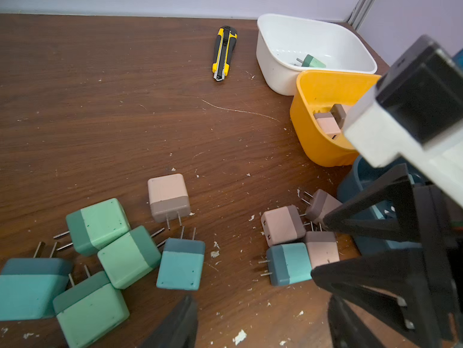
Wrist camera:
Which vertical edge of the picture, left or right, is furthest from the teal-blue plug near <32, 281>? Right
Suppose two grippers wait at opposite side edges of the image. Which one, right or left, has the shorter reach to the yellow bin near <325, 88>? Right
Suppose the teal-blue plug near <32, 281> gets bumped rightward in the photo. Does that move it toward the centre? Yes
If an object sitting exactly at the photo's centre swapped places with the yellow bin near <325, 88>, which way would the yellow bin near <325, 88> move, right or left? Left
